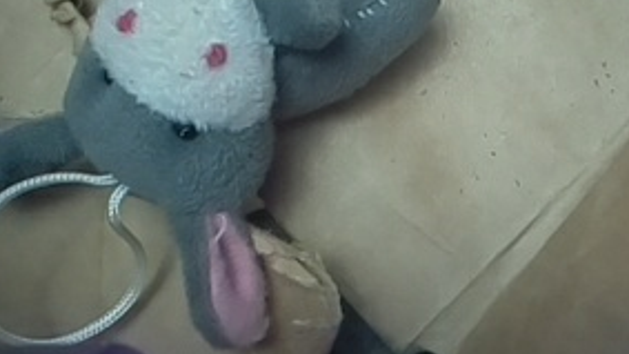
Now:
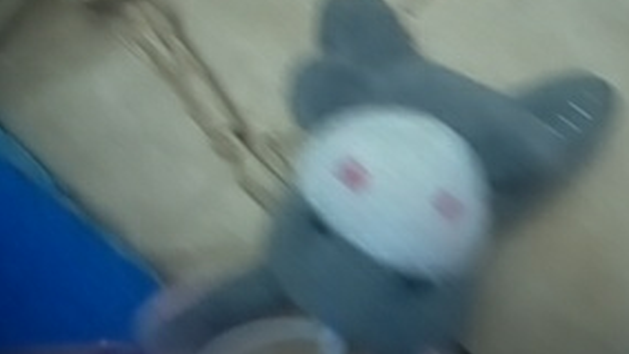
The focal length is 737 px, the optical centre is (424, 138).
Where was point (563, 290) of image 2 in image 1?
[397, 188]
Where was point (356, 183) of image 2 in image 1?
[129, 30]
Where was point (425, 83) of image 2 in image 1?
out of view
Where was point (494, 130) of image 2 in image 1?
out of view
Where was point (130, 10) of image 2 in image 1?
out of view
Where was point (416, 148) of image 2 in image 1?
out of view
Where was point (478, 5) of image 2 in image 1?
out of view
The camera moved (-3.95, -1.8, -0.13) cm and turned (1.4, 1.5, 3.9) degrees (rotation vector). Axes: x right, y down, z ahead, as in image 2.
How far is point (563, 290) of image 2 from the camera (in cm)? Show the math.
Match in image 1: (397, 188)
Lens distortion: small
Corrected for the turn = (397, 188) rotated by (-1.4, -1.5, -3.9) degrees = (382, 209)
Parallax in x = 382 - 563 = -181 px
Pixels from centre = 382 - 424 = -42 px
Depth = (focal length · move right - pixels from centre · move ahead) / parallax = (737 · (-3.95) - (-42) · (-0.13)) / (-181) = (-2911.15 - 5.46) / (-181) = -2916.61 / (-181) = 16.1 cm
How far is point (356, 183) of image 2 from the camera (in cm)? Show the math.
Match in image 1: (129, 30)
Lens distortion: small
Corrected for the turn = (129, 30) rotated by (-1.4, -1.5, -3.9) degrees = (101, 68)
Parallax in x = 101 - 356 = -255 px
Pixels from centre = 101 - 424 = -323 px
Depth = (focal length · move right - pixels from centre · move ahead) / parallax = (737 · (-3.95) - (-323) · (-0.13)) / (-255) = (-2911.15 - 41.99) / (-255) = -2953.14 / (-255) = 11.6 cm
